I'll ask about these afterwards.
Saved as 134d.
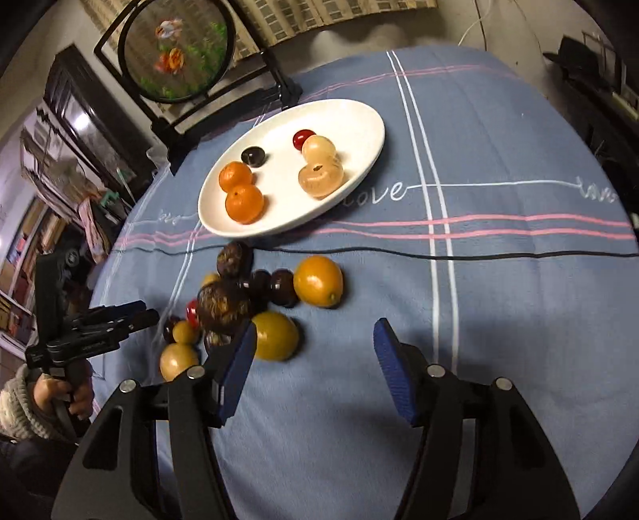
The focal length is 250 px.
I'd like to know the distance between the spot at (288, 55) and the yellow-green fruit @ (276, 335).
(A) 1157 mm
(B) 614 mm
A
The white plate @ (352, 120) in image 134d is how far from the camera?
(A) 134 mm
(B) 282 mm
B
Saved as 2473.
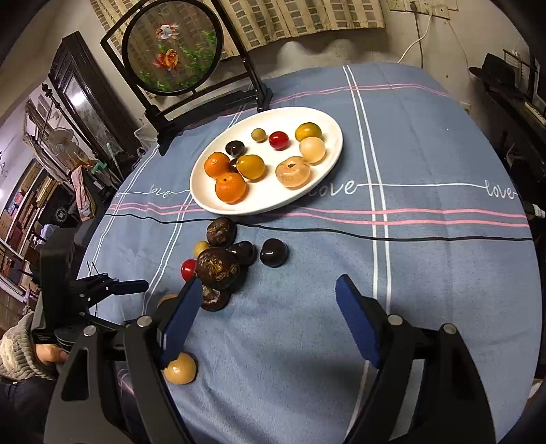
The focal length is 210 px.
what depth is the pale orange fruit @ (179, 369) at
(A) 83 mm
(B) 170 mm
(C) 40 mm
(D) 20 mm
B
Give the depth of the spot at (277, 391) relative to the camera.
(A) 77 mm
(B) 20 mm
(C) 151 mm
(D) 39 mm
C
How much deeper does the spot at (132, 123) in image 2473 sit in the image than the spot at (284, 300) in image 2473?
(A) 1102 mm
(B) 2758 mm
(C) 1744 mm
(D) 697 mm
A
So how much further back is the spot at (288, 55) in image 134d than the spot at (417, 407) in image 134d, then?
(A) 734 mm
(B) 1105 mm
A
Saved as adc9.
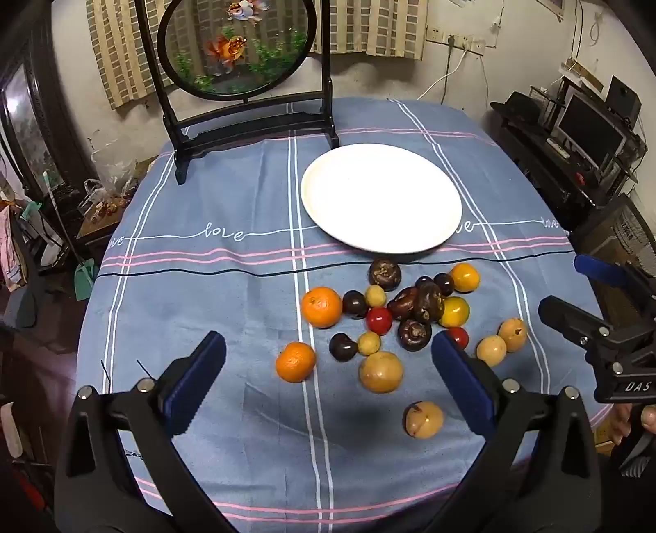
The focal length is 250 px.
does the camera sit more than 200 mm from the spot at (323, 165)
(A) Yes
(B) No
A
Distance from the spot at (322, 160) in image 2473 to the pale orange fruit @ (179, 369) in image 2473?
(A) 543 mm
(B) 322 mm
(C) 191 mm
B
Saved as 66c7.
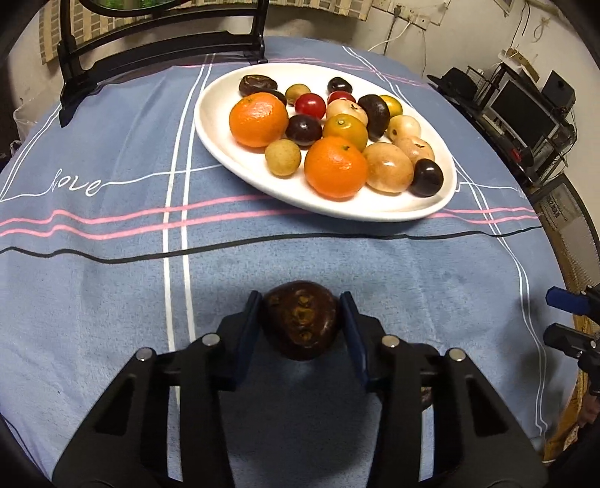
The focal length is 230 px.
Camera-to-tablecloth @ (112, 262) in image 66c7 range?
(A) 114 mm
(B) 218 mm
A
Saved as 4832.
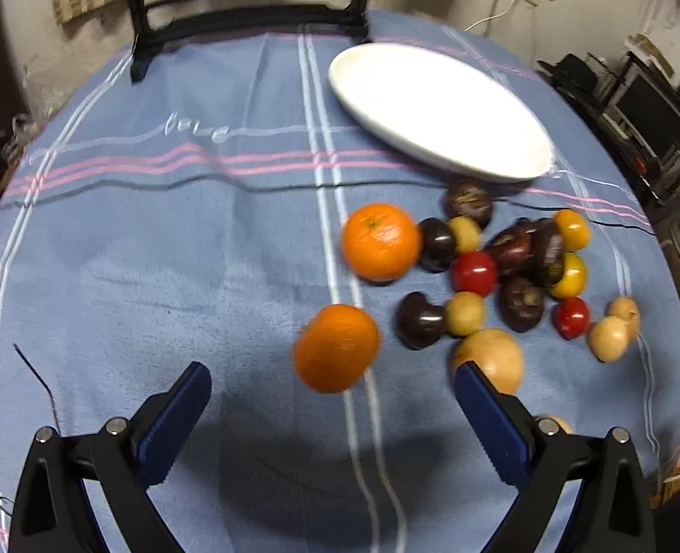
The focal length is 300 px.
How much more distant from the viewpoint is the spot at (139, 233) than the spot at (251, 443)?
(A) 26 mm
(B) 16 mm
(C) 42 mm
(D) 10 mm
C
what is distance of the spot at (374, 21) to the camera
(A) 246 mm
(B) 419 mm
B
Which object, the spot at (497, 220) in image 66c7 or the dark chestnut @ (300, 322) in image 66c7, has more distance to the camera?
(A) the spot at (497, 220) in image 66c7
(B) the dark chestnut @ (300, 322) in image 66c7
A
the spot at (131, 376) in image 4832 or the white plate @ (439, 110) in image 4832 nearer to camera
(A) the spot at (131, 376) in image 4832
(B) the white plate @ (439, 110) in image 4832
A
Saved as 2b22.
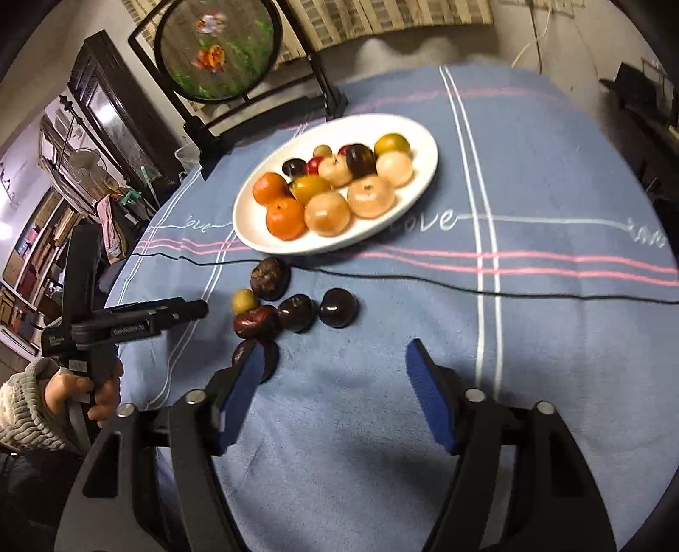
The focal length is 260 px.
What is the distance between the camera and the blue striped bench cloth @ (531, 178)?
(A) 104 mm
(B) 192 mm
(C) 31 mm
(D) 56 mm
B
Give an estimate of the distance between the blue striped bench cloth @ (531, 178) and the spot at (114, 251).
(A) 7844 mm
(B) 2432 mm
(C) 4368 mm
B
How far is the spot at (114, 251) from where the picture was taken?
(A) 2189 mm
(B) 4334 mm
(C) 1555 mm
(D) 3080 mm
C
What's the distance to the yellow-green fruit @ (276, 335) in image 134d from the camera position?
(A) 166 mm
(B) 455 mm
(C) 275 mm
A
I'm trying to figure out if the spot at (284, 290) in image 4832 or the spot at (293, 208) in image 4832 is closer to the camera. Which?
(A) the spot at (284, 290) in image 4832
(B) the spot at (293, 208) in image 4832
A
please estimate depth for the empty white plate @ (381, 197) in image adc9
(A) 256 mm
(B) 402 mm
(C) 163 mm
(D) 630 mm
B
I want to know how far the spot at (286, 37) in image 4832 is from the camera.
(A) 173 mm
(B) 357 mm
B
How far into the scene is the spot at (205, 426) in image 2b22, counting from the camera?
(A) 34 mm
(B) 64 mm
B
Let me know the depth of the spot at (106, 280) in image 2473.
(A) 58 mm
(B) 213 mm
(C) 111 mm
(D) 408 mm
B
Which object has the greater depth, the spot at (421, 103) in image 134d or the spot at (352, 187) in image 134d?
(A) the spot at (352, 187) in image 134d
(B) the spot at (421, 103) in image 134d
B
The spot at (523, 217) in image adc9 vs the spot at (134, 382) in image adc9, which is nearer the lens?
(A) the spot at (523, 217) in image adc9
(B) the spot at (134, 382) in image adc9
B
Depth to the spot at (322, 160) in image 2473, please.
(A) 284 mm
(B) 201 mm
A
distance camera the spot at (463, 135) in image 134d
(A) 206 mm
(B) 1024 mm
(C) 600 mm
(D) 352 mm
A
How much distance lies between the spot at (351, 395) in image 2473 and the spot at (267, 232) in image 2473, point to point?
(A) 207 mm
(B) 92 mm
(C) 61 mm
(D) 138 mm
A
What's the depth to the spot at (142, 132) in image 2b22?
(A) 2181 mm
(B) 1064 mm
B
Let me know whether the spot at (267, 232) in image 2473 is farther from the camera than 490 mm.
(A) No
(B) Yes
A
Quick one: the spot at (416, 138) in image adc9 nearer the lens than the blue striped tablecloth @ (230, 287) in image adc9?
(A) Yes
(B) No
B
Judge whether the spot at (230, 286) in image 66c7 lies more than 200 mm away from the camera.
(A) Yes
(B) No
B
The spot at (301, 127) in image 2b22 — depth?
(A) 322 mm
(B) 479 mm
B
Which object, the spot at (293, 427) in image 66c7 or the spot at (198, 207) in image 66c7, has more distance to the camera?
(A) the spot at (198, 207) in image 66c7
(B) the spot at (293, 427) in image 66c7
A
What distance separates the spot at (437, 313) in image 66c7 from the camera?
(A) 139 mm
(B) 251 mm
A
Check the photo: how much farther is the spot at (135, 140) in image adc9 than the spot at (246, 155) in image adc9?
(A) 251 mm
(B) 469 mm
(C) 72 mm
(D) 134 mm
B
